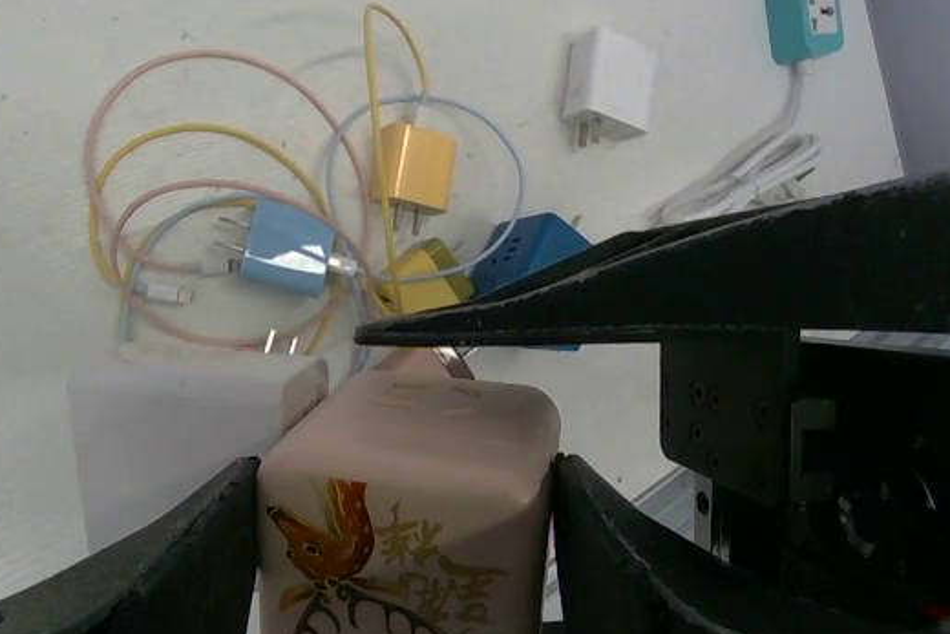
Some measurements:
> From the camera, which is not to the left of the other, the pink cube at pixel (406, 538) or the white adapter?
the white adapter
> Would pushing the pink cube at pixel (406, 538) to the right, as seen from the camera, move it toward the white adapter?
yes
